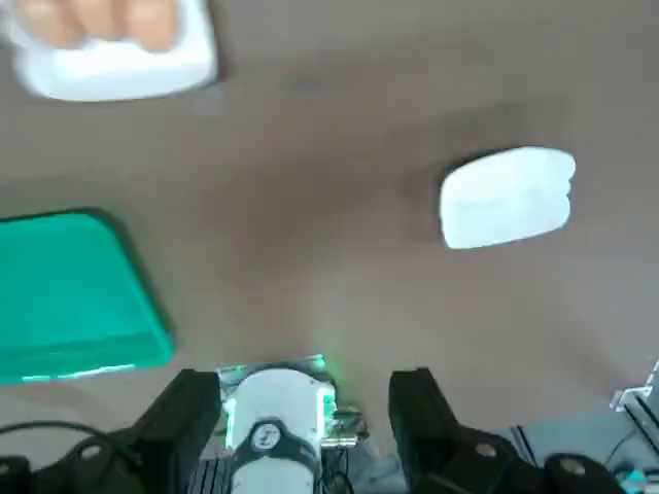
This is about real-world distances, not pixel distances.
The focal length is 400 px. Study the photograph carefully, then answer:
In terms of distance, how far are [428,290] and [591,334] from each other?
0.985 ft

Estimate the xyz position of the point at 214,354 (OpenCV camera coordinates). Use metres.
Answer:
(-0.184, 0.161, 0.620)

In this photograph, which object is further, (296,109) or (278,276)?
(278,276)

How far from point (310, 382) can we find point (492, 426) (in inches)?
15.87

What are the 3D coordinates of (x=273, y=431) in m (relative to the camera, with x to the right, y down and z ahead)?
(-0.079, 0.240, 0.527)

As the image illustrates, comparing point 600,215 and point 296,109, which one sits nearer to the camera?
point 296,109

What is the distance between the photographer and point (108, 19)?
12.98 inches

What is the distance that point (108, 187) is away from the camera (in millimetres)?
455

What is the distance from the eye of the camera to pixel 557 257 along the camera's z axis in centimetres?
54.2

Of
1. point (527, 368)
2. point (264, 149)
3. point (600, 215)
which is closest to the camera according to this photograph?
point (264, 149)

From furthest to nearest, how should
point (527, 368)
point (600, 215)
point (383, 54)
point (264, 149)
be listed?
point (527, 368) → point (600, 215) → point (264, 149) → point (383, 54)

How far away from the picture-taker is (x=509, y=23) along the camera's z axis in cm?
37.8

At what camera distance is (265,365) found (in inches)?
25.18

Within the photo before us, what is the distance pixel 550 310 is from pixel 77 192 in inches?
25.93

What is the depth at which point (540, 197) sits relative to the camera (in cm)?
46.3

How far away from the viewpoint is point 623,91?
1.375ft

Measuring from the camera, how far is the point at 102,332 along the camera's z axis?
0.584m

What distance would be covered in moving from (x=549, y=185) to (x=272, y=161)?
0.317 meters

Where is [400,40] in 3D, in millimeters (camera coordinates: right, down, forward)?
(65, -204, 383)

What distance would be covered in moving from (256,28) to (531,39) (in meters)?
0.267

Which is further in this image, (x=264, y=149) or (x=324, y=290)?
(x=324, y=290)

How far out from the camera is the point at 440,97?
0.414 m

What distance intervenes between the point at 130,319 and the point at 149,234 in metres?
0.157
